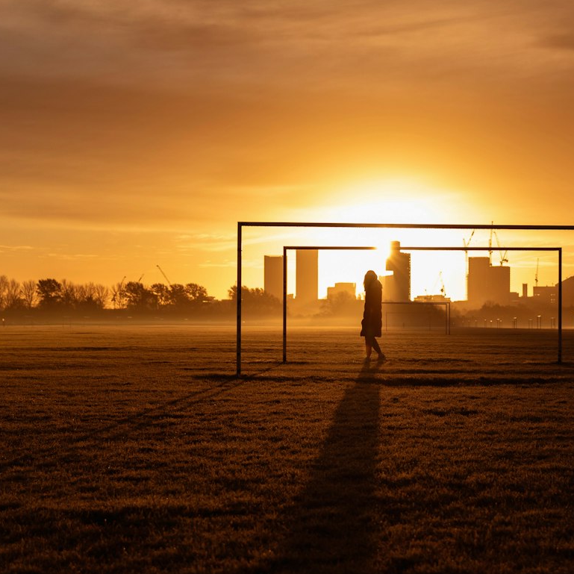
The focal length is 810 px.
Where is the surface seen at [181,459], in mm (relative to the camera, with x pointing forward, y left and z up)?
(7581, 993, -1617)

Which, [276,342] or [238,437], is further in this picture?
[276,342]

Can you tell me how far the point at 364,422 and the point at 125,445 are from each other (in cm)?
304

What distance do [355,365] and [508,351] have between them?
29.5 ft

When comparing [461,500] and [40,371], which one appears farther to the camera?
[40,371]

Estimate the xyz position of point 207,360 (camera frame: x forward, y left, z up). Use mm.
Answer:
(21954, 2160, -1983)

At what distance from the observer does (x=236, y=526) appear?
5231 mm

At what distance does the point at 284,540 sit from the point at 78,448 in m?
3.94

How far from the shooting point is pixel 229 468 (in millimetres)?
7113

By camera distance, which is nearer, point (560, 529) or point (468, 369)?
point (560, 529)

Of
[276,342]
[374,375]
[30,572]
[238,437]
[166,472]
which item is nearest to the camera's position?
[30,572]

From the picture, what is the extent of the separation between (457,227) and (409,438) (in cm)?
778

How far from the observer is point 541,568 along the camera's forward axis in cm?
439

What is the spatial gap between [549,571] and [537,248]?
667 inches

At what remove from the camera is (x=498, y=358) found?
73.8 feet

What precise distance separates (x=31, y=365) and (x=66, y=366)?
951mm

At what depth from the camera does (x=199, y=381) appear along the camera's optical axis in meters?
15.6

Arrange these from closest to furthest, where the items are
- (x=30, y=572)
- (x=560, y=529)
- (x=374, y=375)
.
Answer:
(x=30, y=572) < (x=560, y=529) < (x=374, y=375)

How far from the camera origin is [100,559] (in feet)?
15.0

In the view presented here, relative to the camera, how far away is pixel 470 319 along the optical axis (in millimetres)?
74722

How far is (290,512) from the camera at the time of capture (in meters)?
5.53

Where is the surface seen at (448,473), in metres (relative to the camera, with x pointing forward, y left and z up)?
(6.88, -1.37, -1.59)

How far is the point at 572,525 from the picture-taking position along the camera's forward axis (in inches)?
207
